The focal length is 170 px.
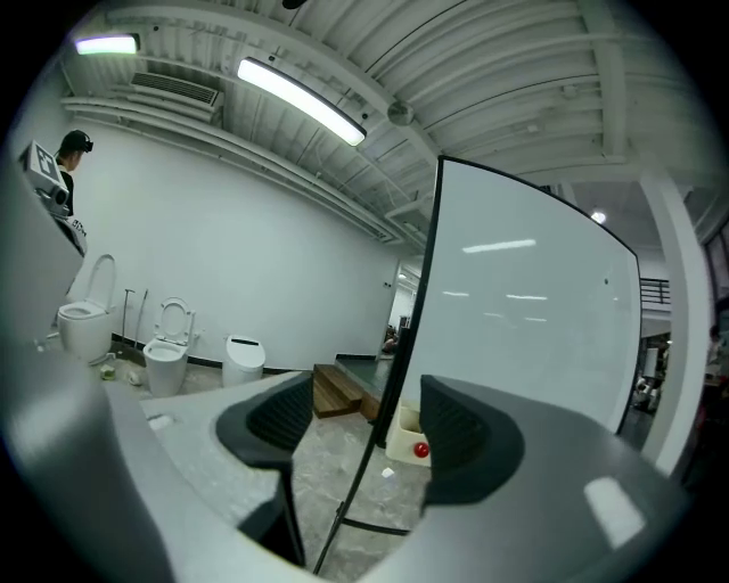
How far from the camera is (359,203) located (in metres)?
2.71

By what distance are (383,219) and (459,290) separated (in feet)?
8.90

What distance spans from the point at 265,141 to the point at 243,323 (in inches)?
94.62

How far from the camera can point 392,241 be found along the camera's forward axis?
3.10 m

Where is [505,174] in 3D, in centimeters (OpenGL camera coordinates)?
(47.8, 39.8, -42.8)

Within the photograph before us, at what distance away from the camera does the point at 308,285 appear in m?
2.40

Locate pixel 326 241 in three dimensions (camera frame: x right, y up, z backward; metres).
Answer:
(-0.616, 0.737, -2.542)

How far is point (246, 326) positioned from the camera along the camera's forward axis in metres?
1.91

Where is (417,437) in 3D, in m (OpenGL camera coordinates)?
(0.099, -0.289, -0.267)

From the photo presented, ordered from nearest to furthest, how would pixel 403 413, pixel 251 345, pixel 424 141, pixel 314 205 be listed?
1. pixel 403 413
2. pixel 424 141
3. pixel 251 345
4. pixel 314 205

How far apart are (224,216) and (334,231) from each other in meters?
1.55

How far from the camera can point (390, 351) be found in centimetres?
426.9

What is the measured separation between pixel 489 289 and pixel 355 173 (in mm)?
2347

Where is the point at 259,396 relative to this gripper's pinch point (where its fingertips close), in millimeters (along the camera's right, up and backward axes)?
(-37, 9, 50)

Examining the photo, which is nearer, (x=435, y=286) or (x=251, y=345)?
(x=435, y=286)

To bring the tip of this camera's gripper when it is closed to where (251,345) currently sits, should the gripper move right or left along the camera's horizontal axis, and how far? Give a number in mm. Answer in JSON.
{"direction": "left", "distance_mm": 1253}

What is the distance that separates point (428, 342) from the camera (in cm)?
38.6

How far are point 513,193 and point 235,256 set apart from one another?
2497 mm

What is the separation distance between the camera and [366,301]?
3.08 m

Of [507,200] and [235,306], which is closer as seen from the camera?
[507,200]

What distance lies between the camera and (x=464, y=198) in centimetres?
43.2

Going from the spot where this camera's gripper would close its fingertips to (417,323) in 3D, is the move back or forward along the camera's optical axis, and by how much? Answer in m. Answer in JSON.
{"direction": "forward", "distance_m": 0.293}

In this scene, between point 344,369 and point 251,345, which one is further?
point 344,369

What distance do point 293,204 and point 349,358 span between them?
2642 mm

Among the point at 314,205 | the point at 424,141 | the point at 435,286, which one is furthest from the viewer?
the point at 314,205

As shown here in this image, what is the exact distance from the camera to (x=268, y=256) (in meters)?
2.04

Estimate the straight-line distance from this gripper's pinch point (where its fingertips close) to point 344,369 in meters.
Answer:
2.65
